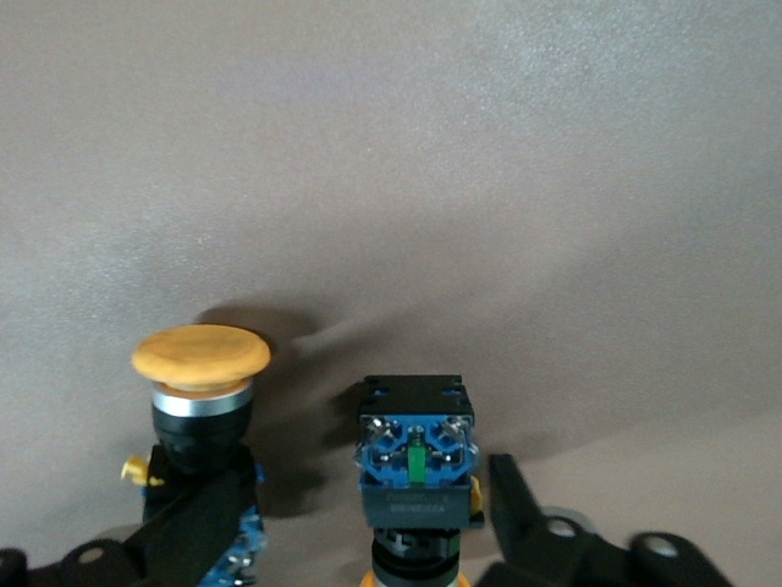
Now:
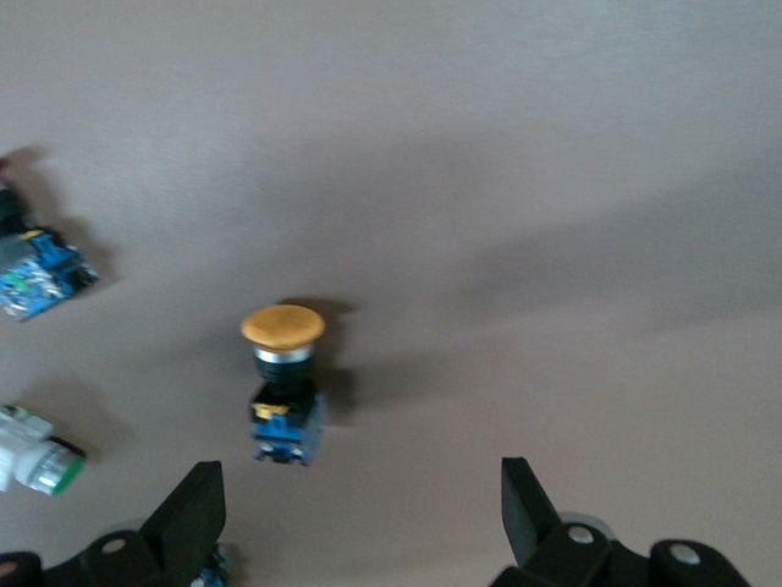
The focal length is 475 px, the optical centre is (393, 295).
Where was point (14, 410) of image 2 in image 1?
out of view
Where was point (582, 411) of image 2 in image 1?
[704, 435]
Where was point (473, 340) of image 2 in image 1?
[527, 347]
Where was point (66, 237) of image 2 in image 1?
out of view
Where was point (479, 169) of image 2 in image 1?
[505, 68]
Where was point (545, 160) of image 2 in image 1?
[605, 40]
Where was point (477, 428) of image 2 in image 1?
[548, 488]
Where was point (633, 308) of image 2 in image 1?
[765, 259]
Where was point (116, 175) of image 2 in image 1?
out of view
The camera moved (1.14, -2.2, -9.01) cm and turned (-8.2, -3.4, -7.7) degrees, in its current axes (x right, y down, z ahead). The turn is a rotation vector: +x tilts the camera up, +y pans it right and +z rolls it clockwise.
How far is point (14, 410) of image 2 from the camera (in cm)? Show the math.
Match in image 1: out of view, so can't triangulate
Depth ~ 30.5 cm
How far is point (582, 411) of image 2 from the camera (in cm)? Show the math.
Match in image 1: (704, 435)
Lens distortion: small
Corrected for the turn = (704, 435) rotated by (8.2, 3.4, 7.7) degrees = (715, 410)
Disparity in x = 715 - 582 = 133 px
Pixels from centre = 715 - 393 = 322 px
Depth = (focal length * move right - pixels from centre * move ahead) / disparity = (475 * 1.14 - 322 * (-9.01)) / 133 = (541.5 - (-2901.22)) / 133 = 3442.72 / 133 = 25.9 cm
